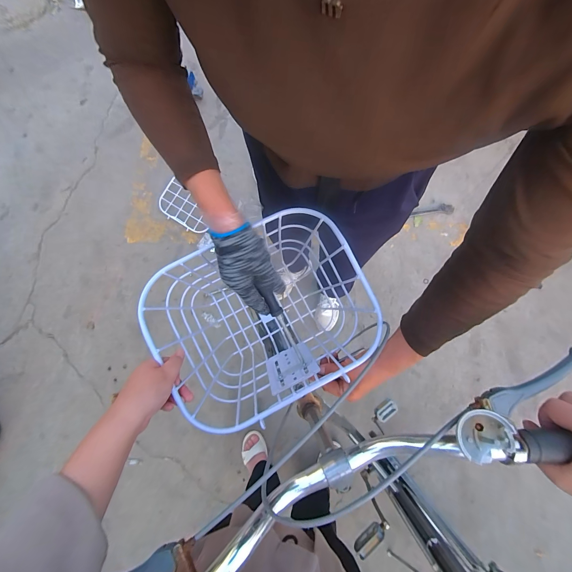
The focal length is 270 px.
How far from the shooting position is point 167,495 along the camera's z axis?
3.573 feet

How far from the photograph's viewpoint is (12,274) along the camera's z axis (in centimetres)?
132.5

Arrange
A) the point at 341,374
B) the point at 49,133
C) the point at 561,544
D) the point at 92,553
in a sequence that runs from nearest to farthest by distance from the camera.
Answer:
the point at 92,553 → the point at 341,374 → the point at 561,544 → the point at 49,133

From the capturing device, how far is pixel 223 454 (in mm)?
1159

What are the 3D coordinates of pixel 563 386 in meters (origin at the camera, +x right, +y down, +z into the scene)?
(1.188, 0.431, 1.160)

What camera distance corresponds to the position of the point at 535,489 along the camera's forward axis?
1.13 metres

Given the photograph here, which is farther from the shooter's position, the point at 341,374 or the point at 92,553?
the point at 341,374

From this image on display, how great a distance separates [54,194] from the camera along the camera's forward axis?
146.5cm

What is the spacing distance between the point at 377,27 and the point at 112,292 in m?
1.49

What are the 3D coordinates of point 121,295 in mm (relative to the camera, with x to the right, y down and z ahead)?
(-810, 47, 1332)

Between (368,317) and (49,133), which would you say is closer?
(368,317)

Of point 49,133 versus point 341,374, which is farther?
point 49,133

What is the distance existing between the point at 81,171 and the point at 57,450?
1.39 metres

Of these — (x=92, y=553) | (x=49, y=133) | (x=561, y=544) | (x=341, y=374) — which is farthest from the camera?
(x=49, y=133)

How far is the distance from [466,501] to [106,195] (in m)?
2.20

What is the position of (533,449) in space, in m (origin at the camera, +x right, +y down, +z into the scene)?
(0.233, 0.154, 0.255)

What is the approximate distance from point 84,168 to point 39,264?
22.97 inches

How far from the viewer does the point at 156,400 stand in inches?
13.52

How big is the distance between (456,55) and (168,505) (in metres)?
1.47

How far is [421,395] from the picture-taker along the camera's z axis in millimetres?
1174

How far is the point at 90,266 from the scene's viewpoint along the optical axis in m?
1.35

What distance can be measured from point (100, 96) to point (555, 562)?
10.347 feet

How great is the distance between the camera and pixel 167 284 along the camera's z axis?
4.585 feet
